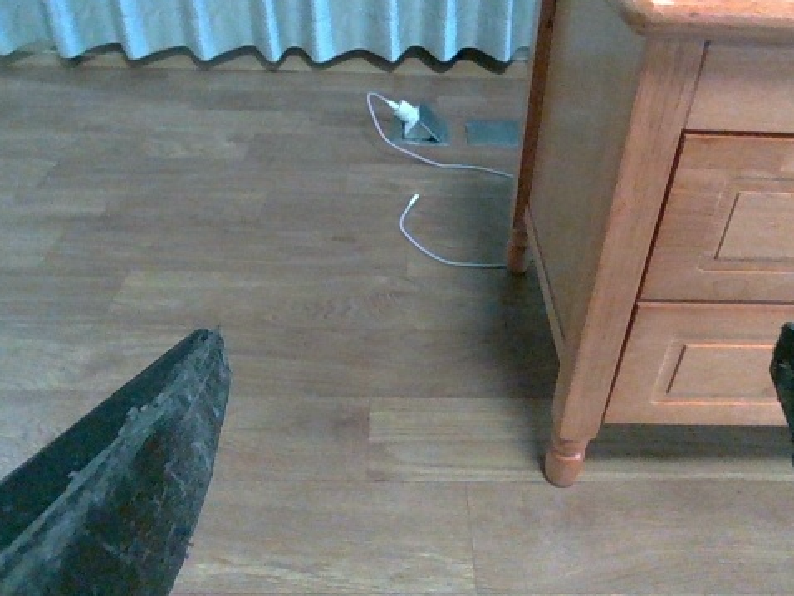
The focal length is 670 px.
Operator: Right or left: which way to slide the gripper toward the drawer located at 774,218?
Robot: right
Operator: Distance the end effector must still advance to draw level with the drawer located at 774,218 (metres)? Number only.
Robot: 0.338
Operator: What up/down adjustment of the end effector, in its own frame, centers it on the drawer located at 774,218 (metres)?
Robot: down by 0.166
